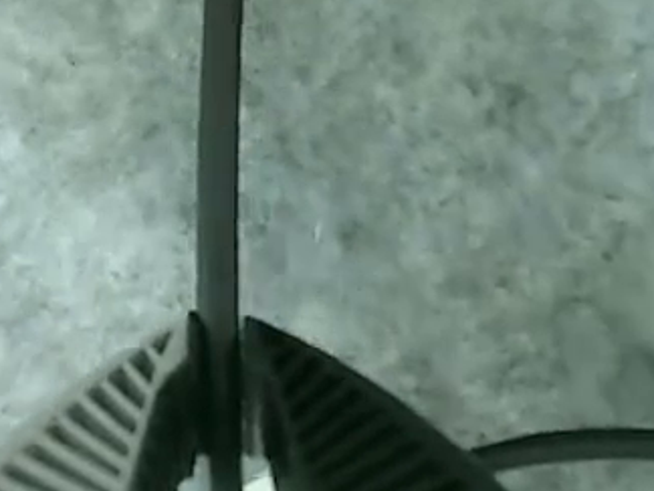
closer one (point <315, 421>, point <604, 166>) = Point <315, 421>.
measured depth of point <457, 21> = 13.3 cm.
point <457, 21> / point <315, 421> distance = 6.3 cm.
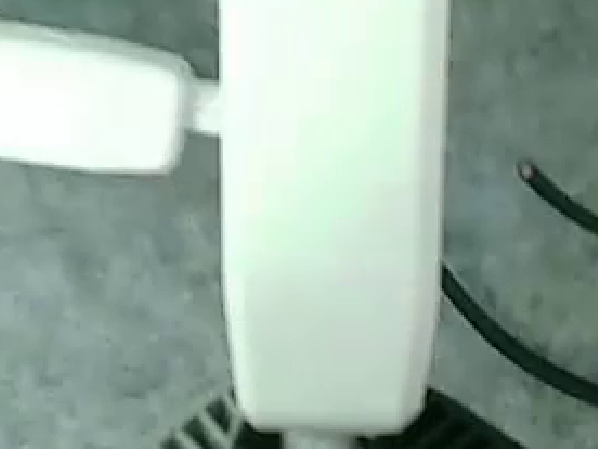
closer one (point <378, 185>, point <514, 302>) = Point <378, 185>.
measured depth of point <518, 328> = 21.1 cm.
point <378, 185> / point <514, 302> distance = 12.5 cm.
